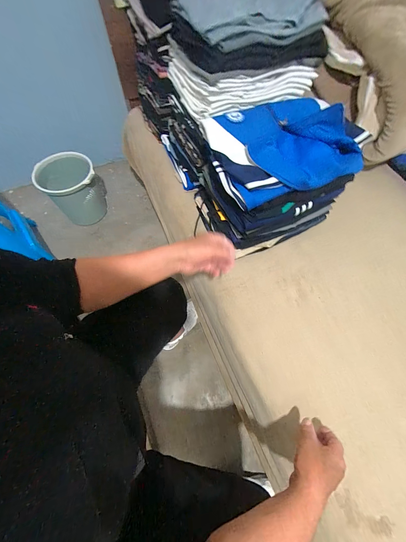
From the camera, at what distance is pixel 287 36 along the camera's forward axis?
483 mm

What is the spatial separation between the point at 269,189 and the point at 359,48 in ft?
1.862

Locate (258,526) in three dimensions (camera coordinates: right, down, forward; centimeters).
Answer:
(7.4, 34.0, 29.3)

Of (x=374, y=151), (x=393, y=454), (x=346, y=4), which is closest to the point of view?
(x=393, y=454)

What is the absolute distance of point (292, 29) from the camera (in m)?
0.478

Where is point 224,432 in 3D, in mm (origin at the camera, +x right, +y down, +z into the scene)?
(73, 552, 753)

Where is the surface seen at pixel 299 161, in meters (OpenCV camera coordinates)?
(0.221, -0.249, 0.504)

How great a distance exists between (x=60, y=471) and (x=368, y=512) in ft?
1.851

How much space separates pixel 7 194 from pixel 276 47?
140.6 cm

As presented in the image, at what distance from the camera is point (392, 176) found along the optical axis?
2.518ft

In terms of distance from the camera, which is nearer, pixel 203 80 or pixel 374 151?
pixel 203 80

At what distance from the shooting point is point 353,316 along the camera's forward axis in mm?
594

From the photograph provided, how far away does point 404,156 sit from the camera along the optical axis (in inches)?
28.40

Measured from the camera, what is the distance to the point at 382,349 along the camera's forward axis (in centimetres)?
55.8

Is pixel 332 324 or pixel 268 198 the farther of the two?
pixel 332 324

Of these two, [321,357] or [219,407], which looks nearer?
[321,357]

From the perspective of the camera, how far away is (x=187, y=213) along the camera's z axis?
0.750 meters

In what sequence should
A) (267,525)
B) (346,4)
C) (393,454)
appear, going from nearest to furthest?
(267,525) < (393,454) < (346,4)

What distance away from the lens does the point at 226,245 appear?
0.490m

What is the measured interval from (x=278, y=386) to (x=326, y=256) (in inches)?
15.70

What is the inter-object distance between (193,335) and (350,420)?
0.559 meters

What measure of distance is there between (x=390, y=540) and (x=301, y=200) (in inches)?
26.91

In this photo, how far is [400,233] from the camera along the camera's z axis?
743mm
